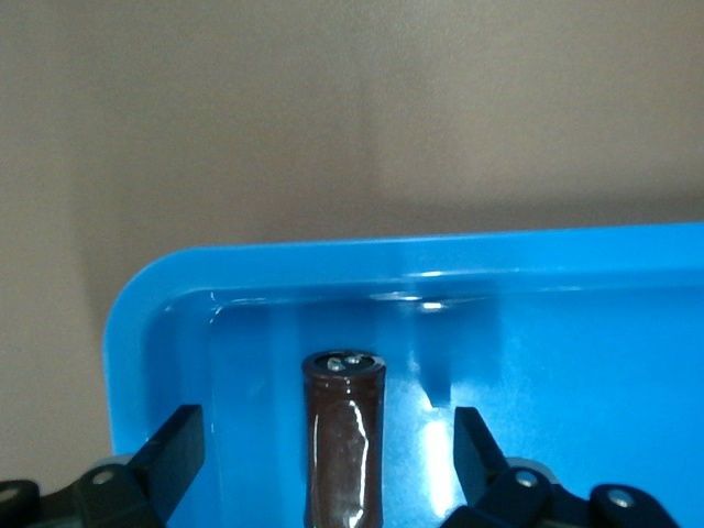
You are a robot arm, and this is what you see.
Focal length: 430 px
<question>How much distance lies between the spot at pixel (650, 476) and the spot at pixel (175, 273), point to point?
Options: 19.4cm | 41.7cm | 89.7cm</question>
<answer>19.4cm</answer>
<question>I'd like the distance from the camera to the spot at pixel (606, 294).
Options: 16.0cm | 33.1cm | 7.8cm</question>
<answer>16.0cm</answer>
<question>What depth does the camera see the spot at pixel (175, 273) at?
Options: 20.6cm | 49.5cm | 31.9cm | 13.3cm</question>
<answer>13.3cm</answer>
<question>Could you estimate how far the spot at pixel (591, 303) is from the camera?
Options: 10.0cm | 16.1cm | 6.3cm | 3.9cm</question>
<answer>16.1cm</answer>
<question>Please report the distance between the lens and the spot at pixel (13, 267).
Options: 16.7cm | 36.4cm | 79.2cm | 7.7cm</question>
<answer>16.7cm</answer>
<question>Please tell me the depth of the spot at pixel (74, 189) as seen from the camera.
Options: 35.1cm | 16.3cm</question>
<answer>16.3cm</answer>
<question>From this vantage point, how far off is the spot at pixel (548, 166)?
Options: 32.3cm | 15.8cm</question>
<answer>15.8cm</answer>
